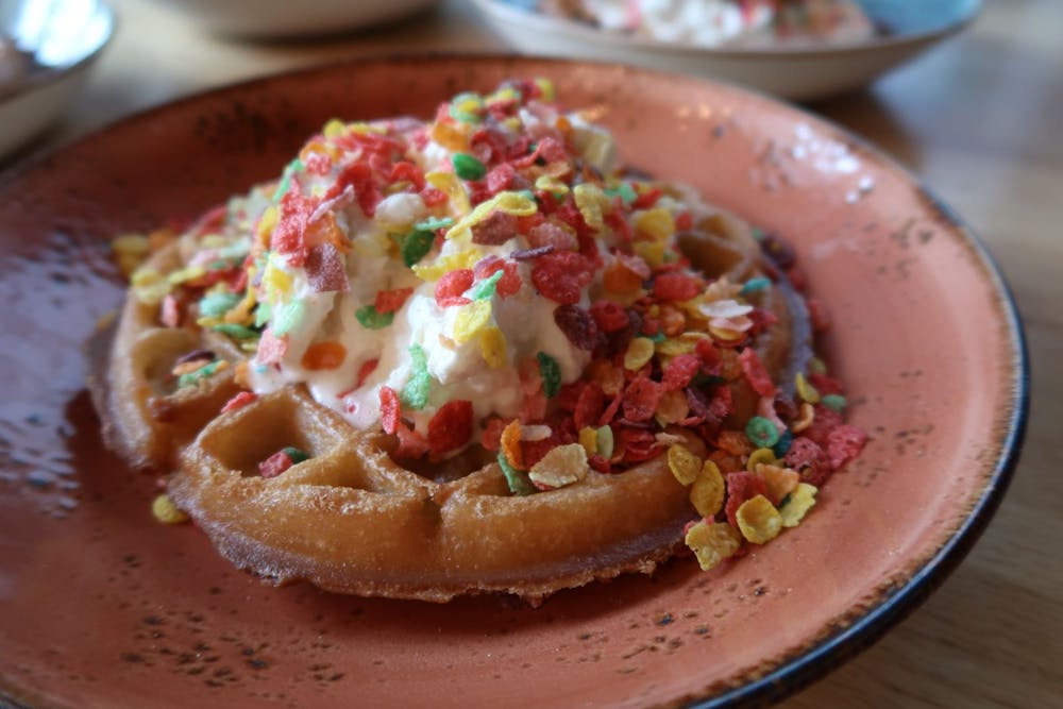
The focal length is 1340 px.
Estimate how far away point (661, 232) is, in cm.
35.8
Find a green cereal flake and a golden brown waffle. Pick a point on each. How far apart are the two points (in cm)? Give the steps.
Green cereal flake: pixel (417, 380), depth ≈ 31.6 cm
Golden brown waffle: pixel (385, 496), depth ≈ 30.6 cm
Offset across the image ≈ 2.7 cm
Depth offset = 31.6 - 30.6 = 1.0 cm
Total distance = √(offset across the image² + depth offset²) = √(2.7² + 1.0²) = 2.9 cm
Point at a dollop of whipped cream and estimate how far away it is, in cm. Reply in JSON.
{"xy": [445, 256], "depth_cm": 32.5}
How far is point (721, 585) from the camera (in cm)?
29.4
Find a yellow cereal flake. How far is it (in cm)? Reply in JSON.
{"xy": [490, 206], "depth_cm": 32.7}
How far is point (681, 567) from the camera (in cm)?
30.5
